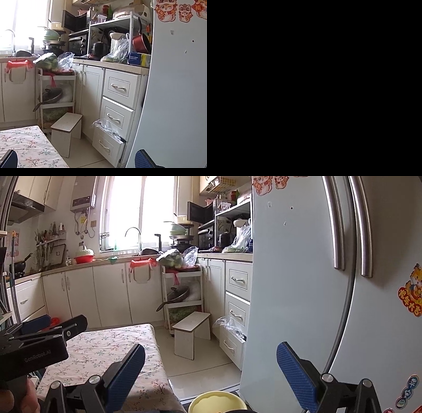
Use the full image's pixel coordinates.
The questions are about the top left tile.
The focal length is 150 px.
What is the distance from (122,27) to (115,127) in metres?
1.01

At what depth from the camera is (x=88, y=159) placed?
42.92 inches

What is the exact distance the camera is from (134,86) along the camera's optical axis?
871mm

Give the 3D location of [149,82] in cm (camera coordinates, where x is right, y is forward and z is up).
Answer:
(20.4, 62.2, 1.2)

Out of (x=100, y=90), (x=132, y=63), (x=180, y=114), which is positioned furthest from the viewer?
(x=100, y=90)

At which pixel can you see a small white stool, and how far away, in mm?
(67, 131), 1034 mm

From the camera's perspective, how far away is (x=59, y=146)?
1.06m

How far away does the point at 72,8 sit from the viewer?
199.6 centimetres

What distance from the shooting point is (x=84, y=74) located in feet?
4.42

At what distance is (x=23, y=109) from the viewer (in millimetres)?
1390

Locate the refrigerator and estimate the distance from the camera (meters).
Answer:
[183, 98], 0.487 meters

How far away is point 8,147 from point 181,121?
69.9 cm

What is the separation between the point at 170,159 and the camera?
50.1cm

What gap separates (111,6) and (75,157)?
1809mm

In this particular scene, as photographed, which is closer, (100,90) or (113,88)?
(113,88)

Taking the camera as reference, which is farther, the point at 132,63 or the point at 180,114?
the point at 132,63

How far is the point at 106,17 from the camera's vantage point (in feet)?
4.67

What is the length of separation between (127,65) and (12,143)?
766 mm

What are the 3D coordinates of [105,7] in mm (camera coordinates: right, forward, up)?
(73, 1805, 1047)
